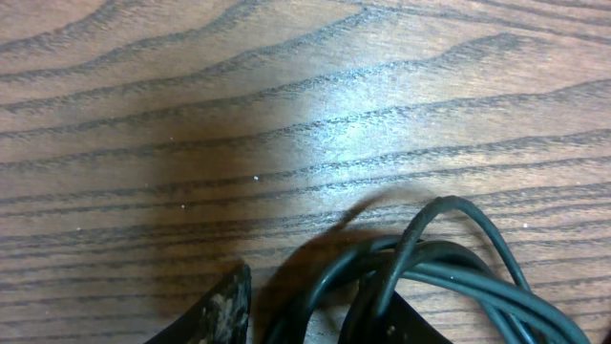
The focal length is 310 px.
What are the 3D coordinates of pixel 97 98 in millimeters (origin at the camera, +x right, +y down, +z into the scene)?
(-60, -21, 88)

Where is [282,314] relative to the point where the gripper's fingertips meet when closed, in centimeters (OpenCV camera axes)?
(-0.7, 1.1, 0.2)

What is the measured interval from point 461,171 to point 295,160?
0.06 metres

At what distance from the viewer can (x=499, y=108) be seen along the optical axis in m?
0.10

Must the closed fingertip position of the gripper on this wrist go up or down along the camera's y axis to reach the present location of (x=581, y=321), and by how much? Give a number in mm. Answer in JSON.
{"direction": "down", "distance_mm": 22}

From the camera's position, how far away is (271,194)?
96 millimetres

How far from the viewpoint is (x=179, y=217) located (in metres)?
0.09

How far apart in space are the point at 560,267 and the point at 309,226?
94 millimetres

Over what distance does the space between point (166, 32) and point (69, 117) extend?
0.120ft

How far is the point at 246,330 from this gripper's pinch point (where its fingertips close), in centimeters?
2.3

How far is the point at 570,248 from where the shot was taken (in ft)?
0.37

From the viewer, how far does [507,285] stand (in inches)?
3.67

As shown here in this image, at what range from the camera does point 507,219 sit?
10.7cm

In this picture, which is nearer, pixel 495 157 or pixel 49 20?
pixel 49 20

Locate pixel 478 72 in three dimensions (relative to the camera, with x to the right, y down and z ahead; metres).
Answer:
(0.057, -0.033, 0.102)

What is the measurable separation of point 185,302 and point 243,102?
64mm

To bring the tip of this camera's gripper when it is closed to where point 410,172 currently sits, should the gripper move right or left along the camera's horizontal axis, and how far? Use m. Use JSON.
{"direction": "right", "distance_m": 0.035}

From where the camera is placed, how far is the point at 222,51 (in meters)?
0.09

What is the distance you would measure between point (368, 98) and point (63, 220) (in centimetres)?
9.8

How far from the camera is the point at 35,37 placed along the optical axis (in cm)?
8.5

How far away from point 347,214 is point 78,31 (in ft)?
0.31

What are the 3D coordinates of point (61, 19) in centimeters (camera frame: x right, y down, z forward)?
(-6.8, -4.2, 8.5)

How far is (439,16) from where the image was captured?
9.9 centimetres
